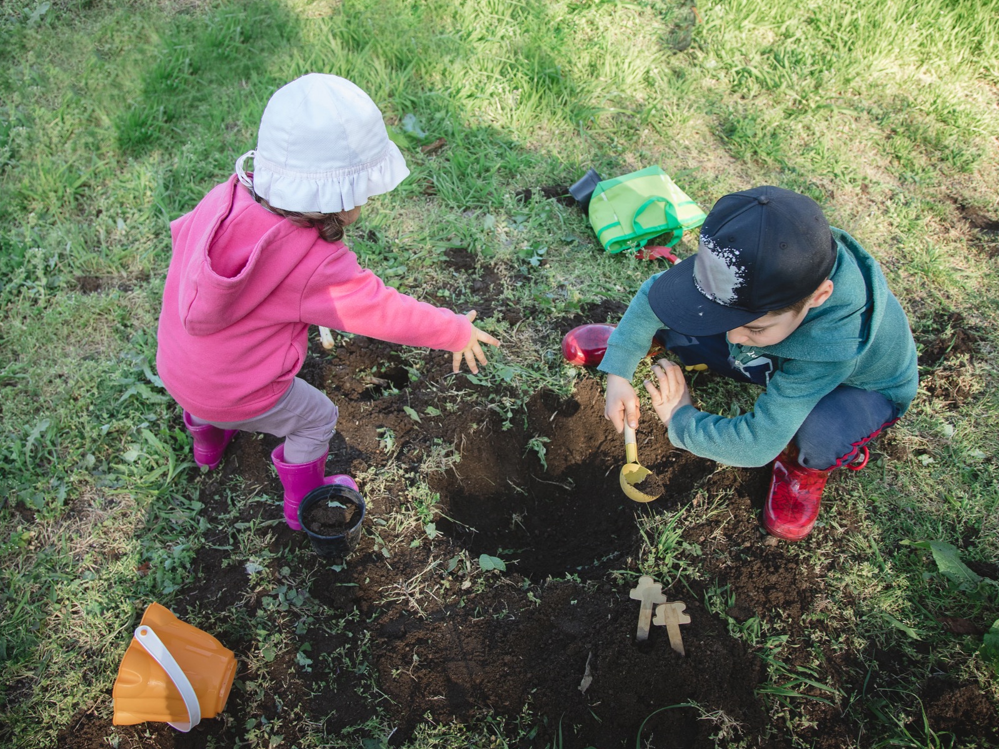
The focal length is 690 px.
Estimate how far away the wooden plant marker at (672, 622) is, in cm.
203.3
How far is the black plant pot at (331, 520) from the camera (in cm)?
218.4
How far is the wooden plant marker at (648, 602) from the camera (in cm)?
207.4
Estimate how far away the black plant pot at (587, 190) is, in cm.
331.4
